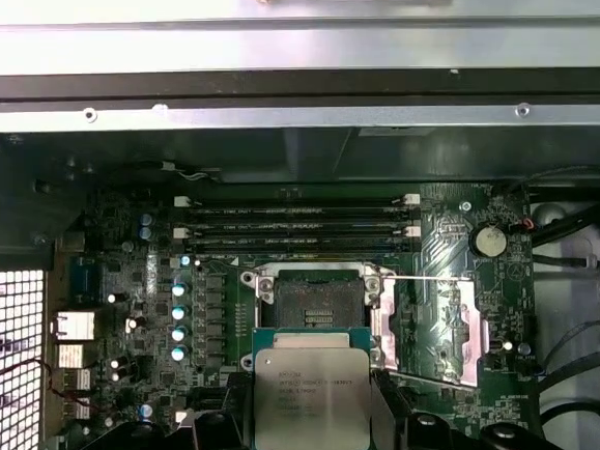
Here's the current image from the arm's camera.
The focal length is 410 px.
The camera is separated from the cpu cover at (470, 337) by 0.224 meters.
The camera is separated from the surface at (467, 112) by 0.130 meters.
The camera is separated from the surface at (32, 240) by 0.201 meters.
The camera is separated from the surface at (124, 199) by 0.277 meters.
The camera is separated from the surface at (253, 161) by 0.226 meters.
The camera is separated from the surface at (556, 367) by 0.283 meters.
